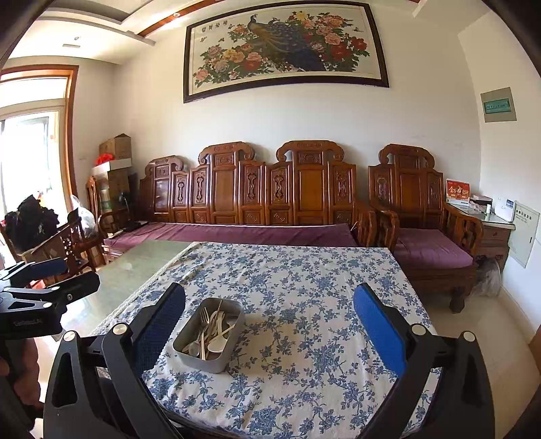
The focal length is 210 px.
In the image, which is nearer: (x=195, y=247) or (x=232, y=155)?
(x=195, y=247)

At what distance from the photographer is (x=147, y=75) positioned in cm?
156.8

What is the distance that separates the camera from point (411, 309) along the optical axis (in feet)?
1.593

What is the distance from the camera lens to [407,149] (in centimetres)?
128.8

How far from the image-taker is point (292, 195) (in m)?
1.572

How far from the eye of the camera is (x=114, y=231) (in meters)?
1.588

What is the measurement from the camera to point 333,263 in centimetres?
79.4

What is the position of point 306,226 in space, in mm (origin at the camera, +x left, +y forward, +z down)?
(-267, 1500, -11)

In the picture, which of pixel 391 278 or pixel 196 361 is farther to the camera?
pixel 391 278

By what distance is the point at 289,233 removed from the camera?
141.1 cm

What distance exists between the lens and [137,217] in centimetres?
192.3

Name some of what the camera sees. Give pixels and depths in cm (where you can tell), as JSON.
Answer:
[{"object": "tin", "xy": [210, 333], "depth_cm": 47.8}, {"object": "painting", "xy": [284, 47]}]

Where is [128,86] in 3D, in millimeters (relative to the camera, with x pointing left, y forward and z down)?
(1714, 1652, -1725)

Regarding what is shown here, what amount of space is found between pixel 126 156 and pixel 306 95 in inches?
77.30

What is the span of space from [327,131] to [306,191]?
51.5 centimetres

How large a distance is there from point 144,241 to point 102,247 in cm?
91.1

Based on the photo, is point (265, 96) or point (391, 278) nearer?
point (391, 278)

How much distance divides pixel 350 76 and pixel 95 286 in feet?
6.048
